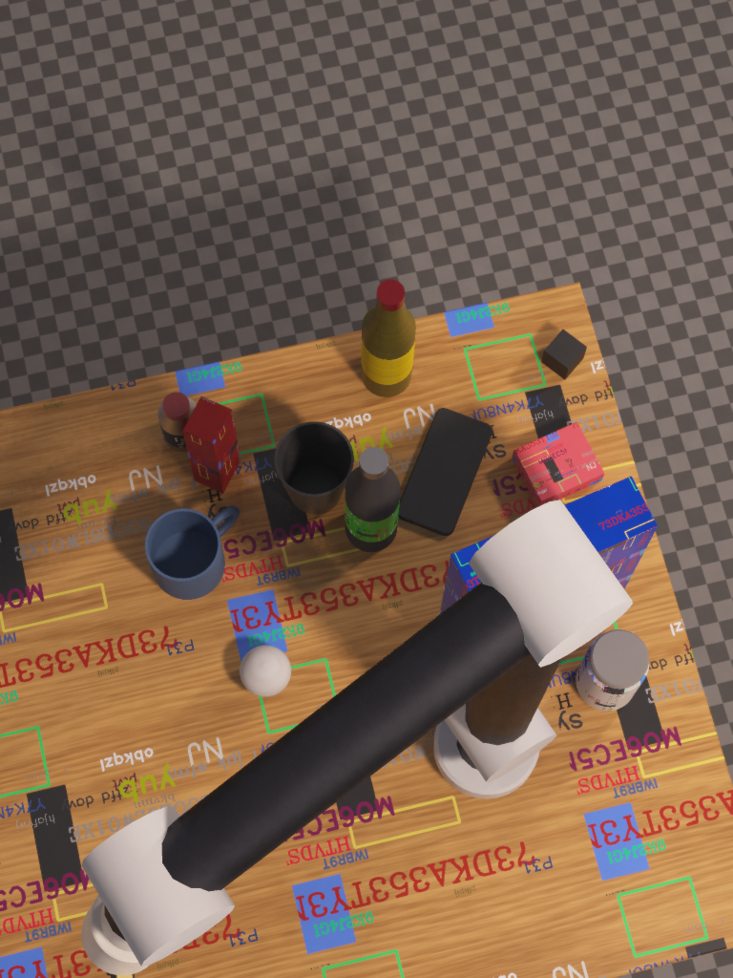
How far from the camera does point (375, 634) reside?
2.12 meters

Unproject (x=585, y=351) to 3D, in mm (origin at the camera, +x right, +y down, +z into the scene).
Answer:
(257, -161, 2210)

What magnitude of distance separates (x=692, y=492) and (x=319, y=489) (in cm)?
97.7

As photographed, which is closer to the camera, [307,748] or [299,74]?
[307,748]

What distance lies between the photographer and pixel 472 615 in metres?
1.44

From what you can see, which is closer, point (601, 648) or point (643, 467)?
point (601, 648)

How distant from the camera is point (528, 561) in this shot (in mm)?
1416

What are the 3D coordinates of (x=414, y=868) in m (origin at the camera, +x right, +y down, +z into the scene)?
(0.052, 0.411, 2.039)

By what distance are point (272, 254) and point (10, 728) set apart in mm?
1220

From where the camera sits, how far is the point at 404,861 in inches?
80.39

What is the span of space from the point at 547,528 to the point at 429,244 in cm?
172.9

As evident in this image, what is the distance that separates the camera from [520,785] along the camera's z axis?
6.756 ft

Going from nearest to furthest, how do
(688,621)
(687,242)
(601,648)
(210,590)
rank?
(601,648)
(210,590)
(688,621)
(687,242)

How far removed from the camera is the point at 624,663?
1.99m

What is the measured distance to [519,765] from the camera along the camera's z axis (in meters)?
2.04

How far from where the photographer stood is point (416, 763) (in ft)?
6.81

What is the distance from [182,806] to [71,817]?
122 mm
